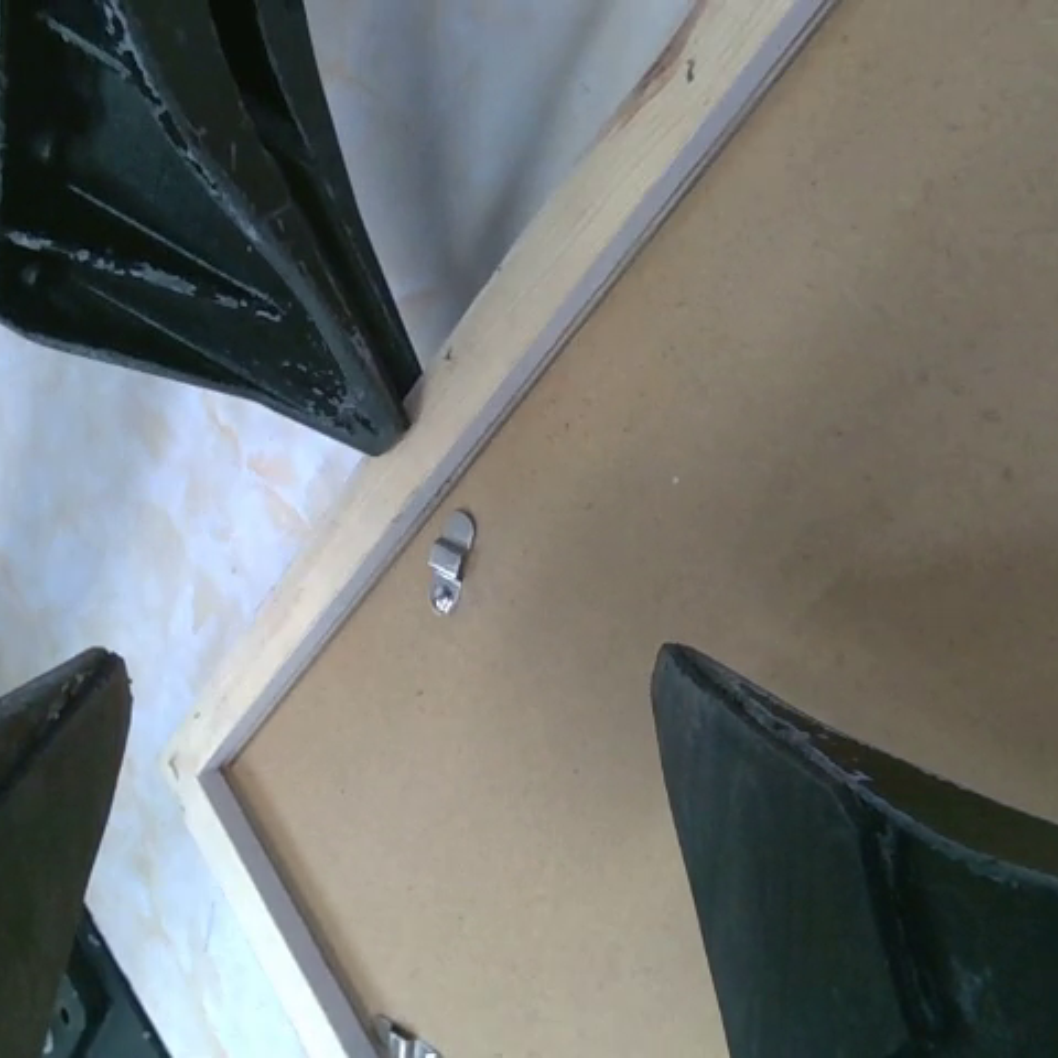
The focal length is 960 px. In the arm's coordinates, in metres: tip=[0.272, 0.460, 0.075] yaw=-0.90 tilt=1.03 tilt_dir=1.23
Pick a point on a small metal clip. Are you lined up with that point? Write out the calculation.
Small metal clip: pixel (457, 538)
Going straight down, the gripper lands at: (563, 631)
Error right in the image ≈ -0.023 m
Error up in the image ≈ 0.017 m
Image right, in the arm's axes = (cos(yaw), sin(yaw)) = (cos(-0.90), sin(-0.90)) = (0.622, -0.783)
Image up, in the arm's axes = (-sin(yaw), cos(yaw)) = (0.783, 0.622)
Move = error right × image right + error up × image up = -0.023 × (0.622, -0.783) + 0.017 × (0.783, 0.622) = (-0.001, 0.029) m
Goal = tip + move = (0.272, 0.460) + (-0.001, 0.029) = (0.271, 0.489) m
Length of the move = √((-0.001)² + 0.029²) = 0.029 m
Lined up (within 0.02 m)? 0.029 ≥ 0.02, so no
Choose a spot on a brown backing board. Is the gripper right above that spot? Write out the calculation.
Brown backing board: pixel (918, 452)
Going straight down, the gripper lands at: (563, 631)
Error right in the image ≈ 0.063 m
Error up in the image ≈ 0.034 m
Image right, in the arm's axes = (cos(yaw), sin(yaw)) = (cos(-0.90), sin(-0.90)) = (0.622, -0.783)
Image up, in the arm's axes = (-sin(yaw), cos(yaw)) = (0.783, 0.622)
Move = error right × image right + error up × image up = 0.063 × (0.622, -0.783) + 0.034 × (0.783, 0.622) = (0.066, -0.028) m
Goal = tip + move = (0.272, 0.460) + (0.066, -0.028) = (0.338, 0.432) m
Length of the move = √(0.066² + (-0.028)²) = 0.072 m
Lined up (within 0.02 m)? 0.072 ≥ 0.02, so no
